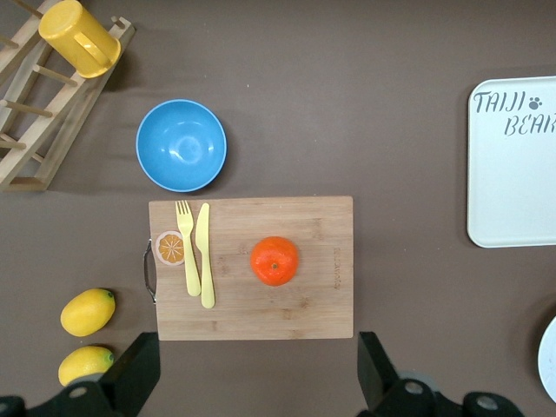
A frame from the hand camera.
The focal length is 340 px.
Operator: Quick one: lateral offset from the jaws to the orange near x=275, y=261 in inches?
Robot: right by 0.1
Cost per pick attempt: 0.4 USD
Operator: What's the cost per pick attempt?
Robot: 0.4 USD
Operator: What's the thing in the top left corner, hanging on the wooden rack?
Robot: It's a yellow mug.
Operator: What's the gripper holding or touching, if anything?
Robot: Nothing
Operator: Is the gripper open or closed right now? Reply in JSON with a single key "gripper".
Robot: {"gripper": "open"}
